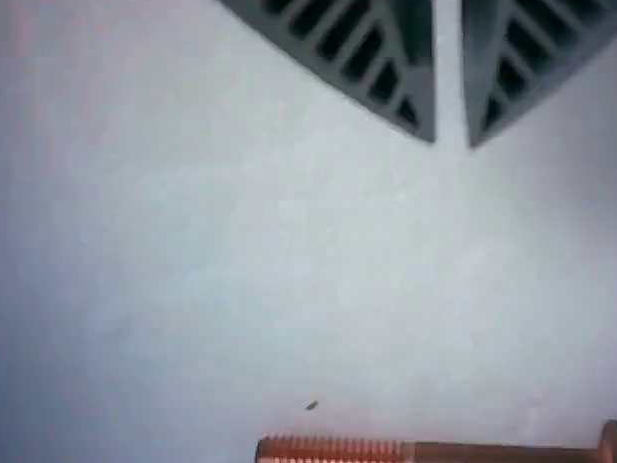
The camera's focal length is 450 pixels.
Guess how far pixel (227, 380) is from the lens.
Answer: 200 millimetres
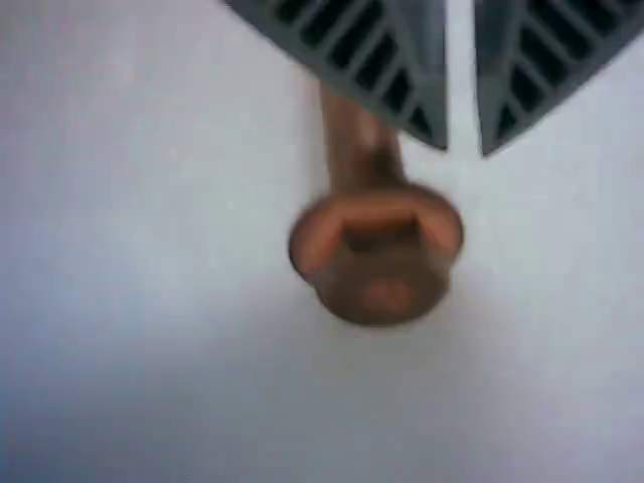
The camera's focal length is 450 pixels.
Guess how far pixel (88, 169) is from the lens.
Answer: 169 millimetres
